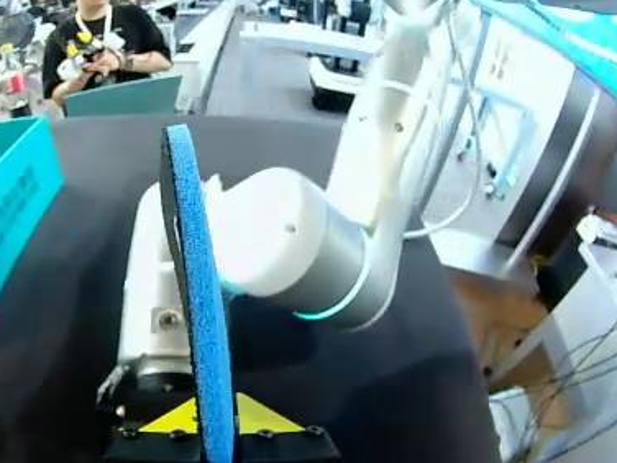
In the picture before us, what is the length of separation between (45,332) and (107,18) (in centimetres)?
125.9

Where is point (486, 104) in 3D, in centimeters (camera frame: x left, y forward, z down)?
(-158.4, 257.3, -108.6)

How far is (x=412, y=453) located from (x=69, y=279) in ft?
1.518

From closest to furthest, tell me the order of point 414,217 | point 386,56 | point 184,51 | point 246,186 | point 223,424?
point 223,424, point 246,186, point 386,56, point 414,217, point 184,51

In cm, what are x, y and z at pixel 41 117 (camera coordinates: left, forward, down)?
(40.3, 40.7, -19.6)

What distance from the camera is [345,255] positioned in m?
0.266

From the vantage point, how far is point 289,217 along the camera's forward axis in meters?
0.235

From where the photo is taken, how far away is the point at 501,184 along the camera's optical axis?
2331 millimetres

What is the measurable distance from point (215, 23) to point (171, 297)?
4.031 meters

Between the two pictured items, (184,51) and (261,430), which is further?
(184,51)

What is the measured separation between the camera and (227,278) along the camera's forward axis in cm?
26.6

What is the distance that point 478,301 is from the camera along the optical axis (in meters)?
1.575

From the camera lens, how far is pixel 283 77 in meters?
3.382

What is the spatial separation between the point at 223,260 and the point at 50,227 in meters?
0.361

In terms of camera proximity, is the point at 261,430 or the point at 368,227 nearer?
the point at 261,430

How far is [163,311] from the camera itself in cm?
24.0

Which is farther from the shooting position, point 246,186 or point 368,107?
point 368,107

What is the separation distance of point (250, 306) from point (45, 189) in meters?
0.384

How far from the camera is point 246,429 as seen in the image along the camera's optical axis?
0.083m

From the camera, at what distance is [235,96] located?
9.199ft

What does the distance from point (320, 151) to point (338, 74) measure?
8.273 ft

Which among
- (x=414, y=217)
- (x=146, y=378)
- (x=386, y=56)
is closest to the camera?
(x=146, y=378)

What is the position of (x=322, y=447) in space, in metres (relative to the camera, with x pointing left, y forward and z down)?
(-0.006, 0.077, 0.054)
